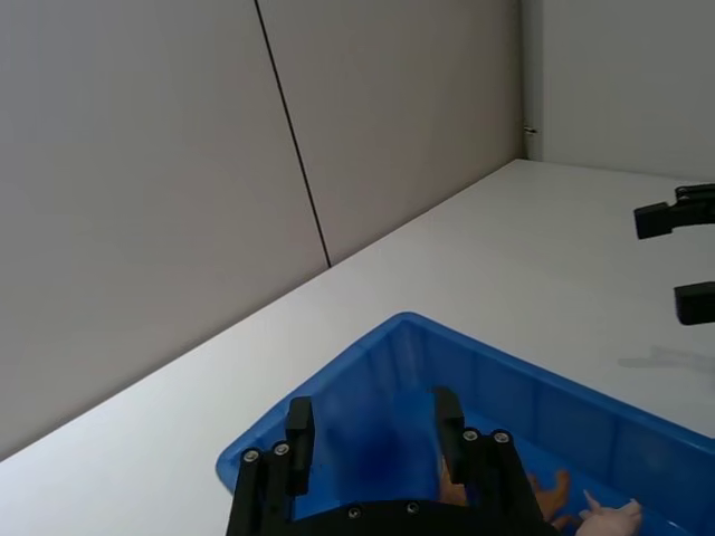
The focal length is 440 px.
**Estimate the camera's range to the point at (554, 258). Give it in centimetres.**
~49.4 cm

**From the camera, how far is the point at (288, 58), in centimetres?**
~47.1 cm

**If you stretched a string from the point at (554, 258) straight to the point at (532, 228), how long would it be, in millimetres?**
~79 mm

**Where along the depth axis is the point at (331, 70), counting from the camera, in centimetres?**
~50.8 cm

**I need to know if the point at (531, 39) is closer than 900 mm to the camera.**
Yes

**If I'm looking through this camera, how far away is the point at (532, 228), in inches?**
~22.1 in

